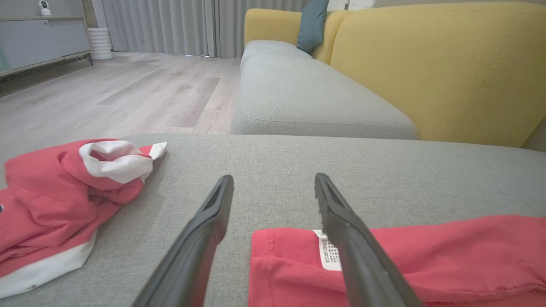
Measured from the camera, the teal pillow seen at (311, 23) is 161.9cm away.
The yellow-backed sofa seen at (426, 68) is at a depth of 64.6cm.
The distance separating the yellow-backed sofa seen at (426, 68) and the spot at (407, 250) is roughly 71.0cm.
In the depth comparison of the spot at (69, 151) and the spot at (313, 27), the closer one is the spot at (69, 151).
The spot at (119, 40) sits 306.4cm from the camera.
